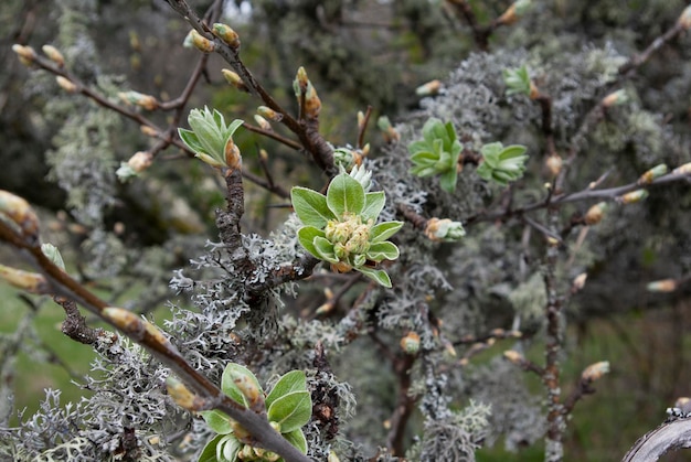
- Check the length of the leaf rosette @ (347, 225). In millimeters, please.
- about 49 millimeters
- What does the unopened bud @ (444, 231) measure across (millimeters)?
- about 9 millimeters
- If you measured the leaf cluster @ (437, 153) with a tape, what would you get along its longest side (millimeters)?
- about 34 millimeters
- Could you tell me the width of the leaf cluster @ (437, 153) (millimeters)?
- about 24 millimeters
